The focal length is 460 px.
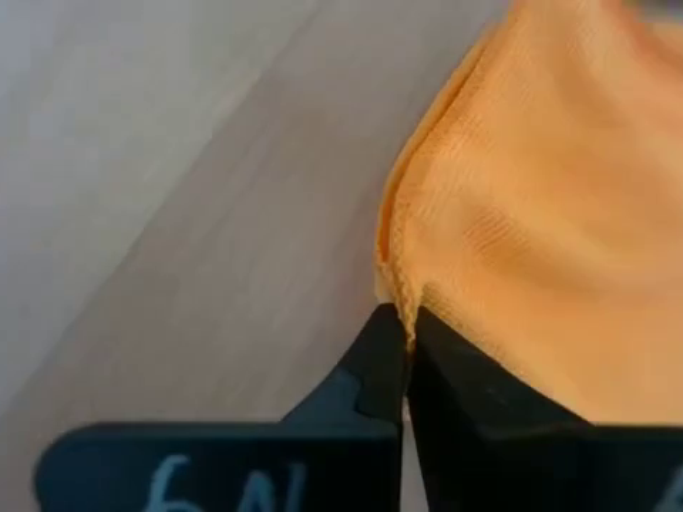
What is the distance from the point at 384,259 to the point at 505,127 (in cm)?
6.3

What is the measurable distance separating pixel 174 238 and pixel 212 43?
6.2 cm

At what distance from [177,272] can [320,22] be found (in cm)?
9.3

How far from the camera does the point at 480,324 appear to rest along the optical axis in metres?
0.14

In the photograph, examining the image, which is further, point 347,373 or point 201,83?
point 201,83

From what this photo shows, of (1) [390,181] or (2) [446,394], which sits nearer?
(2) [446,394]

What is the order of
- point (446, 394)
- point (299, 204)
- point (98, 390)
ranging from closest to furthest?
point (446, 394)
point (98, 390)
point (299, 204)

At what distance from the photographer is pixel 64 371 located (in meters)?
0.11

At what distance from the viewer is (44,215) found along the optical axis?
4.53 inches

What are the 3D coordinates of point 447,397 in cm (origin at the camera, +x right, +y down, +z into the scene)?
(1.5, 2.1, 6.7)

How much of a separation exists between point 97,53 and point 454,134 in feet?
0.35

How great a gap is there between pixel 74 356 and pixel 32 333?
0.01 metres

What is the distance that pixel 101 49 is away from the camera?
12.9 centimetres

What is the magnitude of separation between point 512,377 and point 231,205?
0.288 feet

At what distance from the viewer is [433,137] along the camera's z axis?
0.14 m

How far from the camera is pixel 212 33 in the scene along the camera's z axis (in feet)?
0.46

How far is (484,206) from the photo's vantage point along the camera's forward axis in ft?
0.46

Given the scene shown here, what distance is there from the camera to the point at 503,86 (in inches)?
5.96

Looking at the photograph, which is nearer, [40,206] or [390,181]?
[40,206]

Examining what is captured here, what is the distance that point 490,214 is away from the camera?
0.14 metres

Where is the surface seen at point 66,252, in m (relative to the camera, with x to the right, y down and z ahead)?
(-0.068, -0.001, 0.114)

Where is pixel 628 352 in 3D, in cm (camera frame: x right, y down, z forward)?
(9.5, 3.2, 15.2)

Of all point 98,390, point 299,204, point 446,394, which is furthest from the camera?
point 299,204
